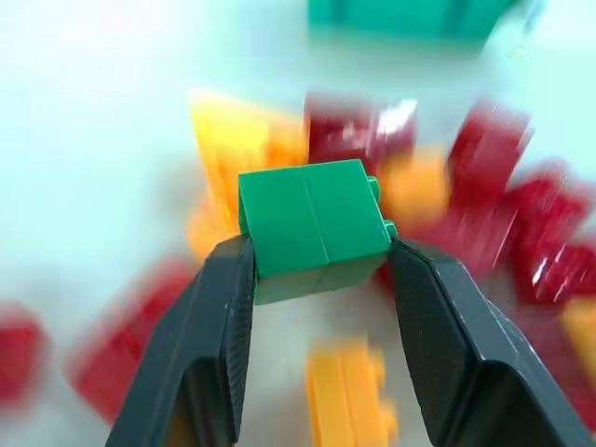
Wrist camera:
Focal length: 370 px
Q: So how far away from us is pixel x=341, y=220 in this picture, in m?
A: 0.101 m
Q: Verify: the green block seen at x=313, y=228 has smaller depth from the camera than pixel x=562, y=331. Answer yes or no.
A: yes
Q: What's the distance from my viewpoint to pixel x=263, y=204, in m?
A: 0.101 m
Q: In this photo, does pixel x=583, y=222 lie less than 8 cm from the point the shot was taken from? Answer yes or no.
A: no
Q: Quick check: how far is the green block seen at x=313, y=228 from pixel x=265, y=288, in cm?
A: 2.1 cm
